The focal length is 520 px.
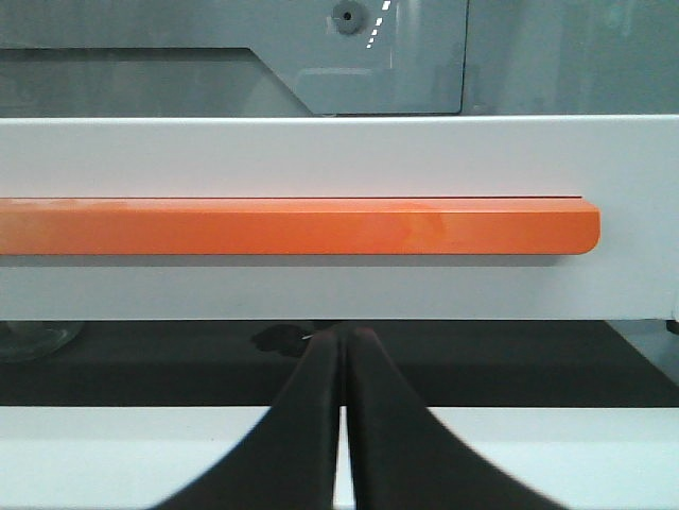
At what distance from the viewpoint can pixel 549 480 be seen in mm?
236

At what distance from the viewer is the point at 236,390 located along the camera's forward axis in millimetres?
331

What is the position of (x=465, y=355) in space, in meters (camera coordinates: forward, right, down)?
(0.375, 0.087, 0.083)

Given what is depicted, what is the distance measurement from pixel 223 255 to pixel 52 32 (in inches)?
33.84

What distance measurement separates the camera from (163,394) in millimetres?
327

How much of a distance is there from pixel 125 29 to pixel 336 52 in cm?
36.0

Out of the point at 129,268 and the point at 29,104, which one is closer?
the point at 129,268

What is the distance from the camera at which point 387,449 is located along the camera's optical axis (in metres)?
0.07

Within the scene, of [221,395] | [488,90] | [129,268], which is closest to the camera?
[129,268]

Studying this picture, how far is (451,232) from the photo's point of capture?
231 mm

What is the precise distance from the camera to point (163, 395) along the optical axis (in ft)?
1.07

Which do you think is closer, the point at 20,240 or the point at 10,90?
the point at 20,240

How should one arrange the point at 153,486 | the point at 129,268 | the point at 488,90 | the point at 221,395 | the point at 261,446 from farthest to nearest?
the point at 488,90 → the point at 221,395 → the point at 129,268 → the point at 153,486 → the point at 261,446

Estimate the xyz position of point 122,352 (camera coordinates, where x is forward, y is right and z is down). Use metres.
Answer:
(0.380, -0.157, 0.082)

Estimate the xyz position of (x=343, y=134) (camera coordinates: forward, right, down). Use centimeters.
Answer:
(24.1, 0.1, -4.7)

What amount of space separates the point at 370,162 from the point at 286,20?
2.423 ft

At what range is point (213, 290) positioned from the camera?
257mm

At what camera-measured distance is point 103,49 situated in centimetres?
91.7

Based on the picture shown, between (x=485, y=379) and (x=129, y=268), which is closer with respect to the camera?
(x=129, y=268)

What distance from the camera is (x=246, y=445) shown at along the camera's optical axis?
7.4cm

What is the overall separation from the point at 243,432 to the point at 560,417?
158 mm

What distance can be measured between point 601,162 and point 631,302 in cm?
7.2

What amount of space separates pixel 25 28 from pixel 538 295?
3.206 ft
